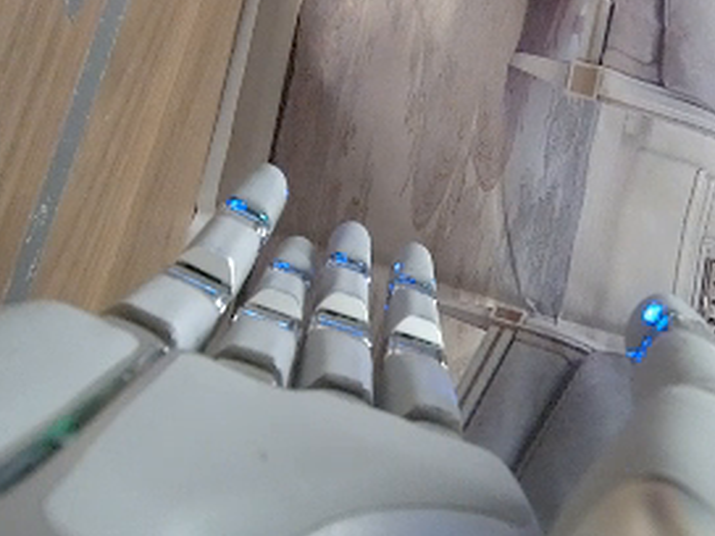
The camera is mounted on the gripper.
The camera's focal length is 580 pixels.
**Question:** Give me the depth of pixel (x=193, y=72). Report lengths in centimeters. Answer in a sentence.
**Answer:** The distance from the camera to pixel (x=193, y=72) is 39.9cm.

**Question:** please estimate depth for pixel (x=590, y=400)
Report lengths in centimeters. Answer in a sentence.
**Answer:** The distance between the lens and pixel (x=590, y=400) is 42.4cm.

**Question:** I want to know how far pixel (x=637, y=43) is from pixel (x=492, y=269). Report lengths in centimeters. Answer in a sentence.
**Answer:** Pixel (x=637, y=43) and pixel (x=492, y=269) sit about 20.9cm from each other.

